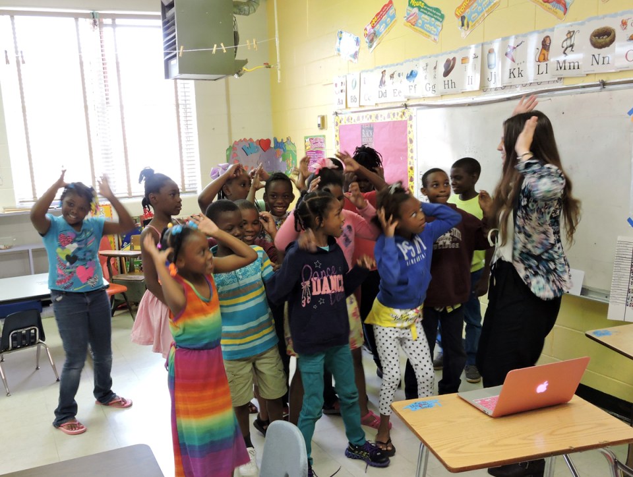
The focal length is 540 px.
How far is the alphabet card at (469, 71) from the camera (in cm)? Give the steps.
Endpoints: (471, 45), (470, 91)
Physical span ≈ 29.9 cm
Apparent span = √((471 − 470)² + (91 − 45)²) = 46 px
Depth = focal length × physical span / apparent span = 540 × 29.9 / 46 = 351.0 cm
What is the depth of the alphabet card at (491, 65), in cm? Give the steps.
Endpoints: (491, 41), (492, 89)
Physical span ≈ 30.1 cm
Apparent span = √((492 − 491)² + (89 − 41)²) = 48 px
Depth = focal length × physical span / apparent span = 540 × 30.1 / 48 = 338.6 cm
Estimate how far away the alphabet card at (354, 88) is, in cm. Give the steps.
Endpoints: (353, 73), (353, 107)
Physical span ≈ 30.4 cm
Apparent span = 107 − 73 = 34 px
Depth = focal length × physical span / apparent span = 540 × 30.4 / 34 = 482.8 cm
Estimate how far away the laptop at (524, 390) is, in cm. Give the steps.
Endpoints: (458, 395), (586, 368)
Physical span ≈ 36.7 cm
Apparent span = √((586 − 458)² + (395 − 368)²) = 131 px
Depth = focal length × physical span / apparent span = 540 × 36.7 / 131 = 151.3 cm
